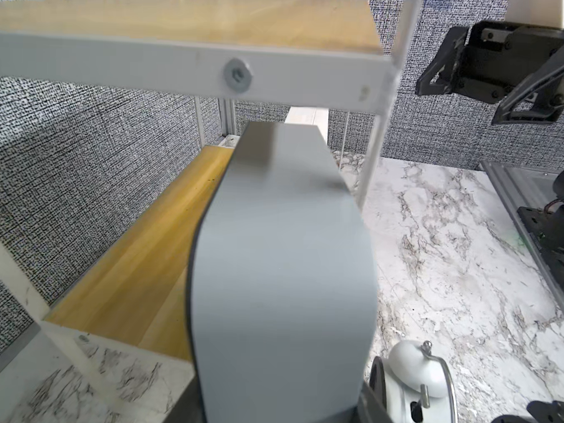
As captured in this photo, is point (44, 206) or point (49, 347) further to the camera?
point (44, 206)

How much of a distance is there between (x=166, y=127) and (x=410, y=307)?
0.58 m

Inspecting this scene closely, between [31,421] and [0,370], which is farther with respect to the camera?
[0,370]

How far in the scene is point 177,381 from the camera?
1.016 feet

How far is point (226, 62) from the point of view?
0.07 m

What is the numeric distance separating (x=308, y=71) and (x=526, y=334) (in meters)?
0.49

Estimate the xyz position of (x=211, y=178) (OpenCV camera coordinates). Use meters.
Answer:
(-0.088, -0.037, 0.348)

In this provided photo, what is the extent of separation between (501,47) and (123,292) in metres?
0.42

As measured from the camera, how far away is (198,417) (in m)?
0.07

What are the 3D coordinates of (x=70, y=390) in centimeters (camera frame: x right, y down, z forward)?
(-23.9, 18.9, 29.9)

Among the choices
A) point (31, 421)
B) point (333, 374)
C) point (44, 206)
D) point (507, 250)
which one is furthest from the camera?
point (507, 250)

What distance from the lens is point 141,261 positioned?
0.794ft

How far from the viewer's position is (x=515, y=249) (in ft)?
1.69

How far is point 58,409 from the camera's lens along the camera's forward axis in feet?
0.93

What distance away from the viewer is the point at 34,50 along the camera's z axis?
0.257 feet

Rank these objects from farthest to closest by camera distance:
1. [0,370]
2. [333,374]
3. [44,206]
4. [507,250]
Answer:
[507,250], [44,206], [0,370], [333,374]

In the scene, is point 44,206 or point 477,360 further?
point 44,206

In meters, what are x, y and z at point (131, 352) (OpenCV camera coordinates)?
(-0.105, 0.092, 0.188)

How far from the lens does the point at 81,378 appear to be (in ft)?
1.01

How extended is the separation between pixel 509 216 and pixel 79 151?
31.69 inches

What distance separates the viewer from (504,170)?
0.73m

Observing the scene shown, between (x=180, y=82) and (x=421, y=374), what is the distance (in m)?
0.24

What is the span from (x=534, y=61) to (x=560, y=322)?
34.3 centimetres
